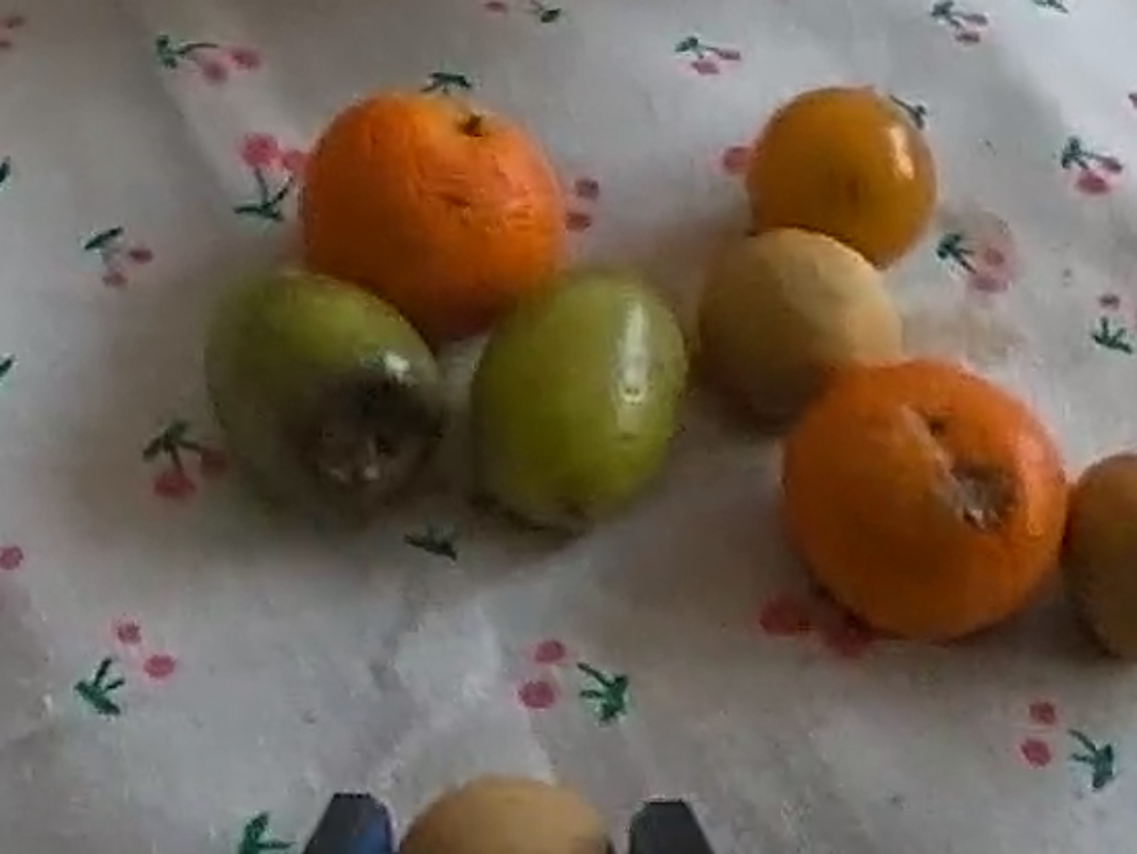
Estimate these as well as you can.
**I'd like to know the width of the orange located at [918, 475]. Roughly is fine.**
35 millimeters

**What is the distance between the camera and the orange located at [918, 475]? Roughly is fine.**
179 millimeters

